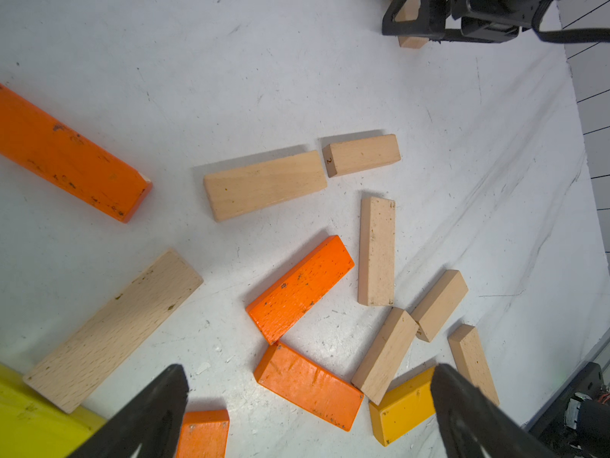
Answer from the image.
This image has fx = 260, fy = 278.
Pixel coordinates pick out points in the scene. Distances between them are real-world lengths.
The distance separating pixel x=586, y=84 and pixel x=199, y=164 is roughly 71 cm.
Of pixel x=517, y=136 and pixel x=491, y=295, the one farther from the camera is pixel x=517, y=136.
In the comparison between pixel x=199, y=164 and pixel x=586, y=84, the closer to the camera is pixel x=199, y=164.
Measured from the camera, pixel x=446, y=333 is 28 cm away.
